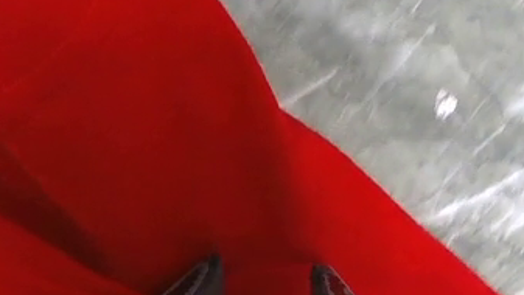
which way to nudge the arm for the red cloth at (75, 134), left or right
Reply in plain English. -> Relative to my fingers, the red cloth is on my left.
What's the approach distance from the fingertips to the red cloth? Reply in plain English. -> The forward offset of the red cloth from the gripper's fingertips along the approach axis is 1.2cm.
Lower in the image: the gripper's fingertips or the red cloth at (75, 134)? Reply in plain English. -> The gripper's fingertips are lower in the image.
